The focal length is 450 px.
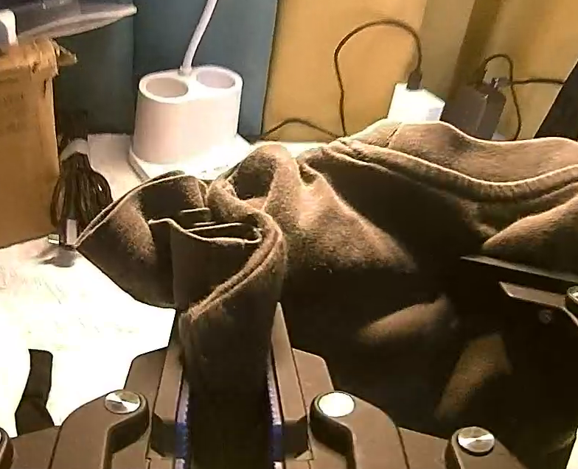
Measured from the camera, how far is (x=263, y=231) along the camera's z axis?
0.109 m

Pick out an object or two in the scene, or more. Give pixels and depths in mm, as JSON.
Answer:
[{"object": "dark sock", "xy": [419, 246], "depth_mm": 149}]

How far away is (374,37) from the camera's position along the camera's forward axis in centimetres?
35.7

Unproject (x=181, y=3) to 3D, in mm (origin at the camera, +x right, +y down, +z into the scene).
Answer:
(-78, -175, 304)

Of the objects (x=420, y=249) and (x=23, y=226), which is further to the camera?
(x=23, y=226)

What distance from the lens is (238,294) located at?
0.095 meters

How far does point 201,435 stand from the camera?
0.092 m

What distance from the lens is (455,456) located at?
2.72 inches

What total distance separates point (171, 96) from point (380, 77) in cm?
18.9

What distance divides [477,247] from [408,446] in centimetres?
8.7

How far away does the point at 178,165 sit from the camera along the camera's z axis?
35.2 cm

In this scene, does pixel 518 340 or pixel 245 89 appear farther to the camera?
pixel 245 89

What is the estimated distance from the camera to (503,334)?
0.133 metres

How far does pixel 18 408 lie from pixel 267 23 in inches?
12.76

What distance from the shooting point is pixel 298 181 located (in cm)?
14.1

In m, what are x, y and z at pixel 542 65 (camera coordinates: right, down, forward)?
(0.290, -0.178, 0.421)

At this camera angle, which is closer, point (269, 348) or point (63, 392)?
point (269, 348)
